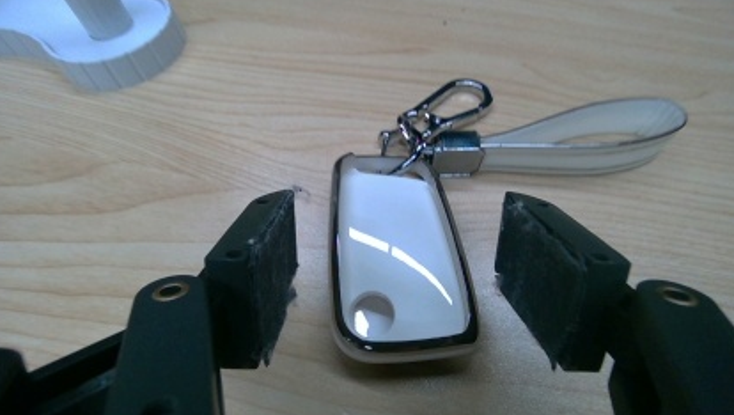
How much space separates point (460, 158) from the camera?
13.6 centimetres

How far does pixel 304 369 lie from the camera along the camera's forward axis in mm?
112

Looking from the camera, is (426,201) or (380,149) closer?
(426,201)

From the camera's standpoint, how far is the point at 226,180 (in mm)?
148

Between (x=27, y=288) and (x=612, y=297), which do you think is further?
(x=27, y=288)

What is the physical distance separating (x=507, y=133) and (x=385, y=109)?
51 millimetres

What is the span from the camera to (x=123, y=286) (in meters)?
0.13

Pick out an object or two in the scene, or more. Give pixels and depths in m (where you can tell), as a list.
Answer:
- pale strap (580,135)
- metal clasp (440,109): 0.164 m
- key fob (399,261): 0.115 m

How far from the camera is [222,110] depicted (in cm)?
16.8

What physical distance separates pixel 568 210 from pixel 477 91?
0.211ft

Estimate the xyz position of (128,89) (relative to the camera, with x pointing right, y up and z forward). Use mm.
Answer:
(-110, 55, 177)

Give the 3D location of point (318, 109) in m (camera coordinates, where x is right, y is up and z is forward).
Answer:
(-0.021, 0.042, 0.166)

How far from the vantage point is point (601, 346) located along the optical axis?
0.07 meters

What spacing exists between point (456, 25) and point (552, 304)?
0.16m

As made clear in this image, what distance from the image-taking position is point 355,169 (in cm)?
13.3

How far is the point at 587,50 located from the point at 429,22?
7.6 centimetres

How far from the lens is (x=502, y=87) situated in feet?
0.56
